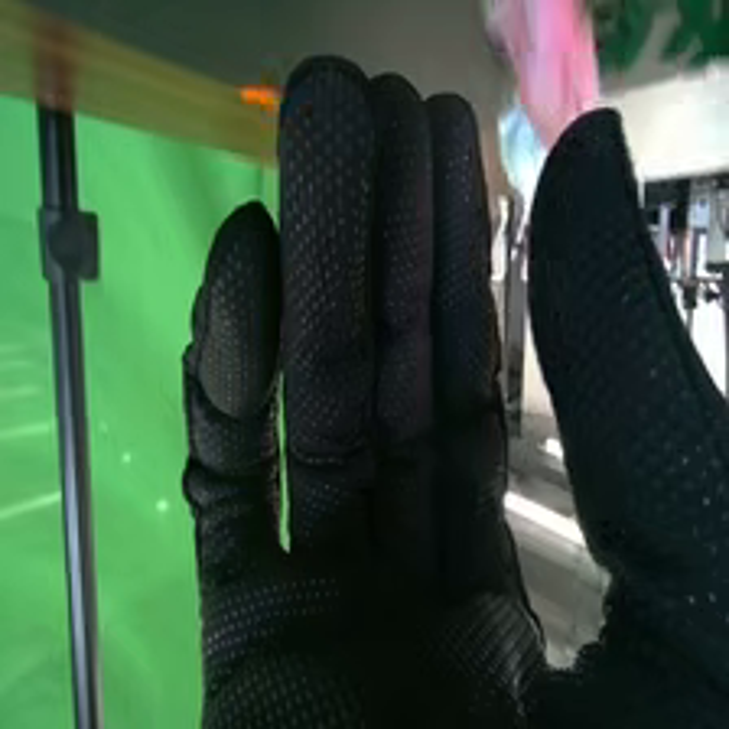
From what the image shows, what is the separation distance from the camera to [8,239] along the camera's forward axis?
2.556 feet

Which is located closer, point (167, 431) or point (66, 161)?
point (66, 161)

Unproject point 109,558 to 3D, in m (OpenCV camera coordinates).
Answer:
(-0.648, 0.275, 0.910)

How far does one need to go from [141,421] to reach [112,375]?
0.304 ft

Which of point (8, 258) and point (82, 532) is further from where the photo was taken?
point (8, 258)

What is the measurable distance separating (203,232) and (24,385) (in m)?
0.444

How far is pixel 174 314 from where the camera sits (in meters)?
0.994

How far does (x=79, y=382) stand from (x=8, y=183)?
2.509ft

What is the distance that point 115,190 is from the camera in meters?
0.893

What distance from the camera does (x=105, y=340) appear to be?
896 mm

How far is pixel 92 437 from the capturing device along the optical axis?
886 millimetres

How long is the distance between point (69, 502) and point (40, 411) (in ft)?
2.487

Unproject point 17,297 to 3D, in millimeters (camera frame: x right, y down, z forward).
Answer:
(-764, -79, 795)

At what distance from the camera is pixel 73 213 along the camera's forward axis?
0.269m

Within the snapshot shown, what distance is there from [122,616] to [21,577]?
0.685 ft

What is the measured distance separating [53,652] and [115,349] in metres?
0.420

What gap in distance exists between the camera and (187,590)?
1035 millimetres

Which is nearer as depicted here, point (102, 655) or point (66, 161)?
point (66, 161)

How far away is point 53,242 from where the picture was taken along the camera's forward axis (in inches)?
10.34

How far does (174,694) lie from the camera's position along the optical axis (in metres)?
1.010

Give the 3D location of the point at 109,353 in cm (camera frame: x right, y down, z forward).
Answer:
(-64.0, -1.3, 90.1)
